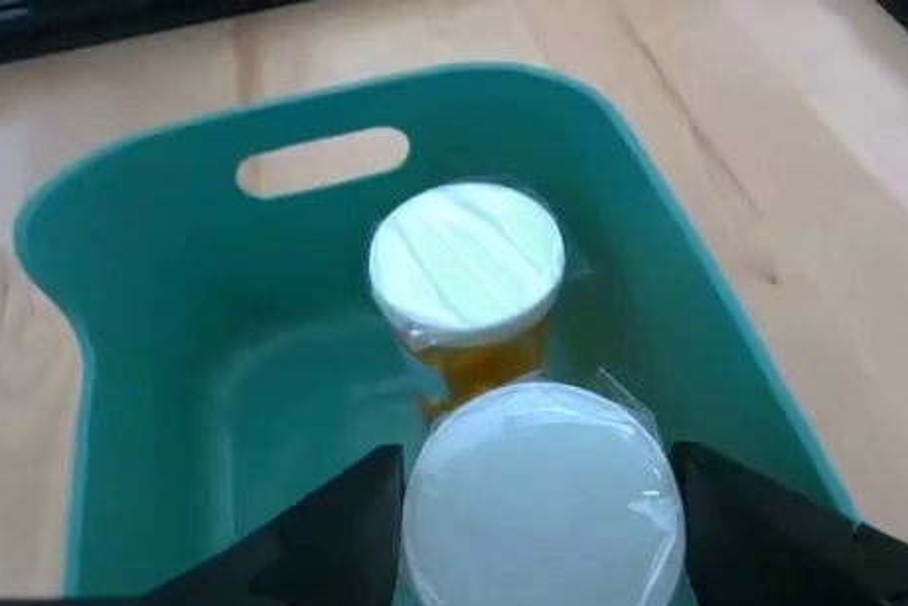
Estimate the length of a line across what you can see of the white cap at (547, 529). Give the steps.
Actual size ~ 4.2 cm
Opposite edges: (403, 529), (681, 529)
Size in the image = 681 - 403 = 278 px
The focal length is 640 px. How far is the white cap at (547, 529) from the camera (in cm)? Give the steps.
Depth = focal length * actual size / size in the image = 640 * 4.2 / 278 = 9.7 cm
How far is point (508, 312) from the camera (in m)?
0.14
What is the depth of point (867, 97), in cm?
26.4
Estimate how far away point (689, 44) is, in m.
0.29
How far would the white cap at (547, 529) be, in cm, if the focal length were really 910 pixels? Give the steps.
Depth = focal length * actual size / size in the image = 910 * 4.2 / 278 = 13.7 cm
